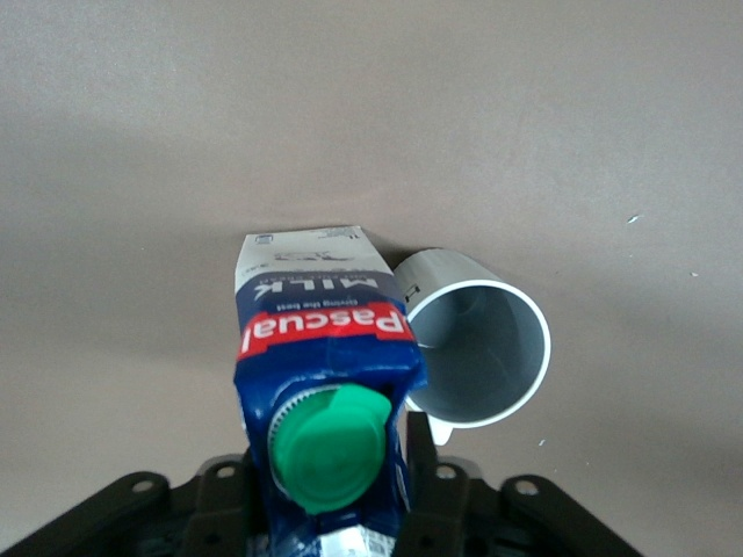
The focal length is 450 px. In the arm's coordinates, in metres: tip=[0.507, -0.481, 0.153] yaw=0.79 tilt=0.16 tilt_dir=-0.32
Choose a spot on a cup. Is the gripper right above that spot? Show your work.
Cup: at (481, 331)
Where the gripper would land: (346, 453)
Offset right in the picture ≈ 0.095 m
Offset up in the picture ≈ -0.008 m (measured in the arm's xy plane; from this camera angle, the point appears above the landing spot)
Picture right, in the arm's axes = (cos(yaw), sin(yaw)) = (cos(0.79), sin(0.79)) = (0.704, 0.710)
Picture up, in the arm's axes = (-sin(yaw), cos(yaw)) = (-0.710, 0.704)
Move = offset right × picture right + offset up × picture up = 0.095 × (0.704, 0.710) + (-0.008) × (-0.710, 0.704) = (0.073, 0.062) m
Target = tip + move = (0.507, -0.481) + (0.073, 0.062) = (0.580, -0.419) m
Length of the move = √(0.073² + 0.062²) = 0.096 m
Lined up (within 0.02 m)? 0.096 ≥ 0.02, so no
